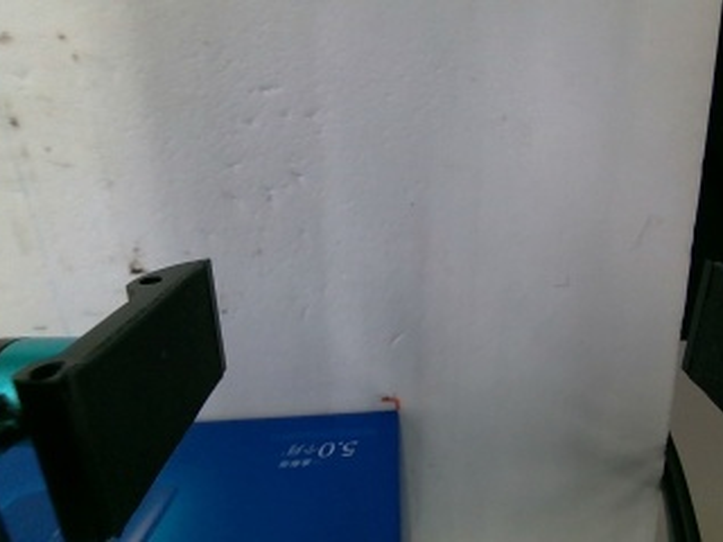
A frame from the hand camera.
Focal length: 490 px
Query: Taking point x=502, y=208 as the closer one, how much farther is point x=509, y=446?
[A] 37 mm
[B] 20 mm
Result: [A]
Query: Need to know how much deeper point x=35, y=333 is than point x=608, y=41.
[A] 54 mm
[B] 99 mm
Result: [A]
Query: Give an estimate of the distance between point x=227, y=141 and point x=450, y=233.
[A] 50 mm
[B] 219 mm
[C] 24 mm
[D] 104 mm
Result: [D]
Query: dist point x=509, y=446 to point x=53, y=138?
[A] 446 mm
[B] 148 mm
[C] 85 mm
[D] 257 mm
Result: [D]
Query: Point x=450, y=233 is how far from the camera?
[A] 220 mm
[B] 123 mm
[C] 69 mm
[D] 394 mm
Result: [A]
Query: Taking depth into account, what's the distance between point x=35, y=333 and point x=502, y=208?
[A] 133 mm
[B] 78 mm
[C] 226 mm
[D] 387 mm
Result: [C]
